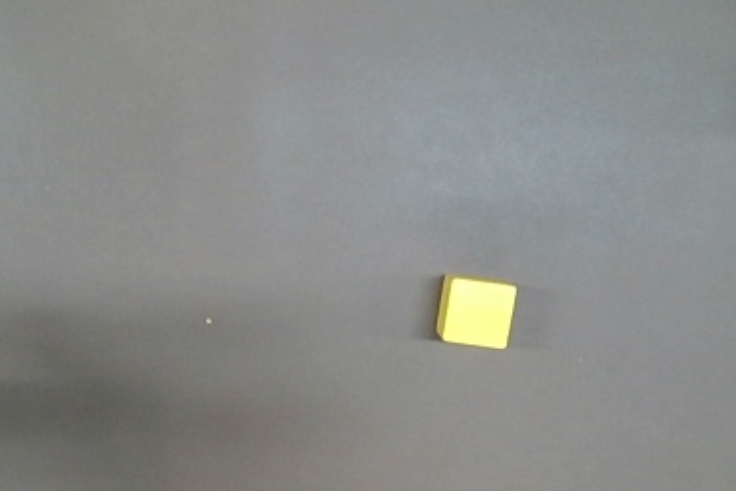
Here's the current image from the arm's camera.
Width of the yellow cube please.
It measures about 2.2 inches.
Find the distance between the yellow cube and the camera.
Close to 22.6 inches.
